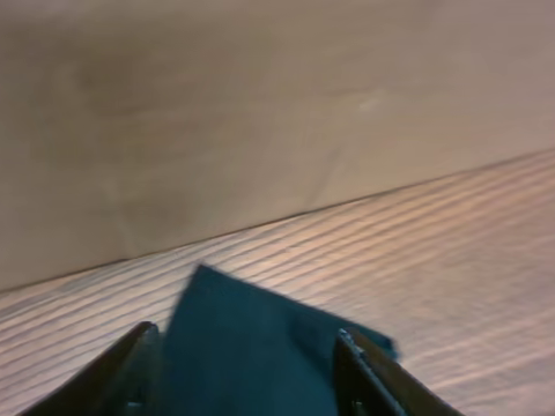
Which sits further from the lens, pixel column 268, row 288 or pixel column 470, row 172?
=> pixel column 470, row 172
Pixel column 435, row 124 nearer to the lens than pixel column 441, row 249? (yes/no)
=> yes
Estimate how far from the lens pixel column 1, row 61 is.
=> 10.8 centimetres
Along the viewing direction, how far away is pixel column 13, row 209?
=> 17.0 centimetres
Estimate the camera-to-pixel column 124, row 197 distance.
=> 19.7 centimetres
